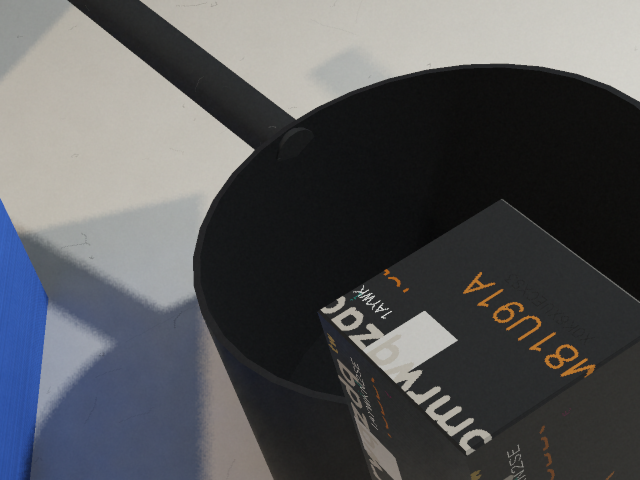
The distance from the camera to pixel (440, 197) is 72.1 cm.
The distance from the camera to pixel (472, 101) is 68.5 cm.
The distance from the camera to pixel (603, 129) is 65.6 cm.
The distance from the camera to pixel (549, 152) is 68.8 cm.
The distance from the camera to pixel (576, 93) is 65.5 cm.
